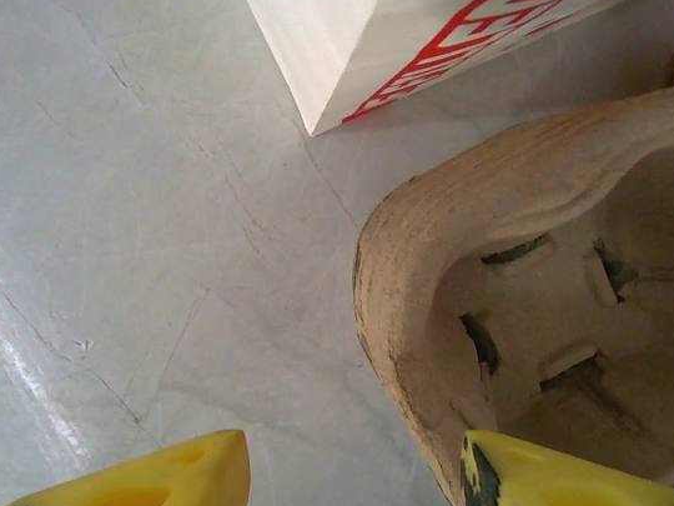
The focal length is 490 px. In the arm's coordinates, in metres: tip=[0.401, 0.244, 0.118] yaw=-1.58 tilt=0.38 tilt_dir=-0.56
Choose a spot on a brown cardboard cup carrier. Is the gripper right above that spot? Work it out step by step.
Brown cardboard cup carrier: at (553, 284)
Going straight down, the gripper lands at: (300, 328)
Gap right in the image ~ 0.074 m
Gap up in the image ~ 0.022 m
Image right, in the arm's axes = (cos(yaw), sin(yaw)) = (cos(-1.58), sin(-1.58)) = (-0.009, -1.000)
Image up, in the arm's axes = (-sin(yaw), cos(yaw)) = (1.000, -0.009)
Move = gap right * image right + gap up * image up = 0.074 * (-0.009, -1.000) + 0.022 * (1.000, -0.009) = (0.021, -0.074) m
New position = tip + move = (0.401, 0.244) + (0.021, -0.074) = (0.422, 0.170) m
Length of the move = sqrt(0.021**2 + (-0.074)**2) = 0.077 m
Lined up (within 0.02 m)? 0.077 >= 0.02, so no
